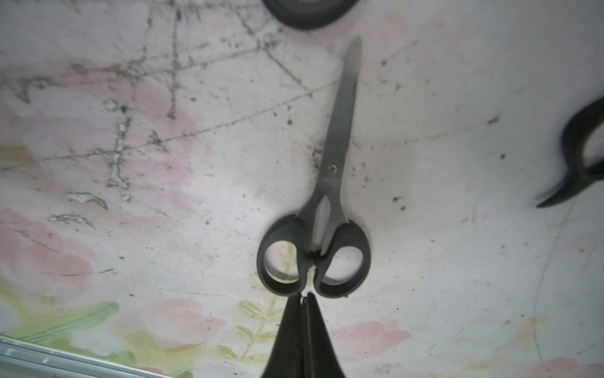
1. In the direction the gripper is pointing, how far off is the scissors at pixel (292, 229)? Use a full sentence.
Along where the gripper points, the separation between its tips and the scissors at pixel (292, 229) is 0.019 m.
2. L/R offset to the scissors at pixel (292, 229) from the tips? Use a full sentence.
Measured sideways from the fingers, the position of the scissors at pixel (292, 229) is 0.004 m to the left.
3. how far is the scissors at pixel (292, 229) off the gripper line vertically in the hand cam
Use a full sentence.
In the gripper's frame, the scissors at pixel (292, 229) sits relative to its pointing line, up or down, at 0.025 m up.
